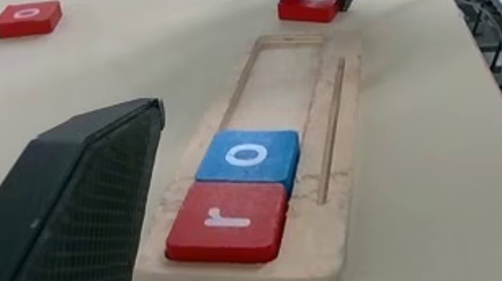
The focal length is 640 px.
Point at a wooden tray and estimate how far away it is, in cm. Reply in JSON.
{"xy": [296, 80], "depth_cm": 27.3}
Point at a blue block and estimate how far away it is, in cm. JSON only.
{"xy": [242, 156], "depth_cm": 21.3}
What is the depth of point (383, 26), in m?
0.328
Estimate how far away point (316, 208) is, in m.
0.194
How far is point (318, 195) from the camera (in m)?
0.199
